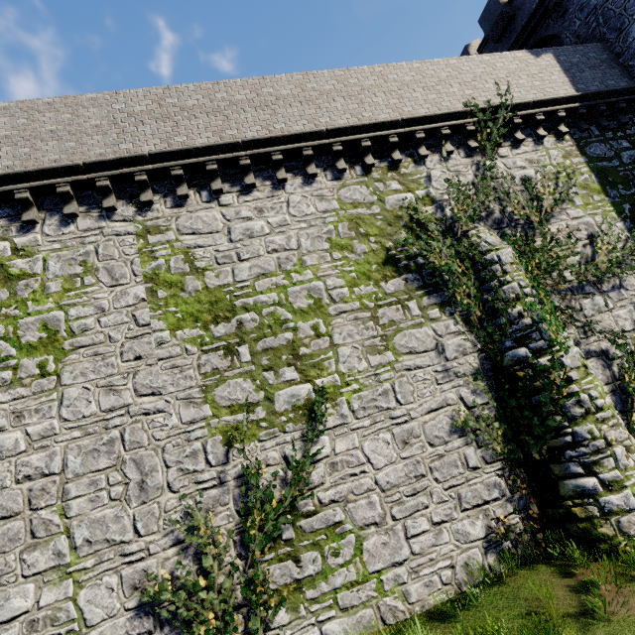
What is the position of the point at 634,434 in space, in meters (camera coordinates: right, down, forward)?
(9.06, 3.33, 9.08)

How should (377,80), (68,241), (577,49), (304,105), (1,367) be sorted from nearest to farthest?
(1,367), (68,241), (304,105), (377,80), (577,49)

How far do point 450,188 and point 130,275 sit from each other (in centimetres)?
1037

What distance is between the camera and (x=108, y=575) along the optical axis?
673cm

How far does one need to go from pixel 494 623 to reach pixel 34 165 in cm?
1505

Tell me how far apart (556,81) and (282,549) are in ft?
59.7

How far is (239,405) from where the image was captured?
8008 mm

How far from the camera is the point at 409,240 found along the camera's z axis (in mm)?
9500

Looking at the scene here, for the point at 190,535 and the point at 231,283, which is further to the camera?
the point at 231,283

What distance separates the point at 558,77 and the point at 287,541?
60.0ft

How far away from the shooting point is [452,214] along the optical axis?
10477 millimetres

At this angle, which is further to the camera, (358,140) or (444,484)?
(358,140)

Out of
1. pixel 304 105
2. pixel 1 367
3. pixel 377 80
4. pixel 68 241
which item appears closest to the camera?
pixel 1 367

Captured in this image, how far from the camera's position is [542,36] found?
15.6 meters

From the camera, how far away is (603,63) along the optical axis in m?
12.9

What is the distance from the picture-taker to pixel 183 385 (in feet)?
26.2

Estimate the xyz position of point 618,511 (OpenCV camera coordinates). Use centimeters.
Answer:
(682, 439, 719)

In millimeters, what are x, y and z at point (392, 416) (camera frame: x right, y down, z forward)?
(1980, 2609, 8391)

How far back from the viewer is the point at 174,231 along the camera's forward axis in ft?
29.9

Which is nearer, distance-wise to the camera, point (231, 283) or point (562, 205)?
point (231, 283)

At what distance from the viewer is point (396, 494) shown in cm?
786

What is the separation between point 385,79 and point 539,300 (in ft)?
29.7

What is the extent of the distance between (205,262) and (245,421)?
4.51 m
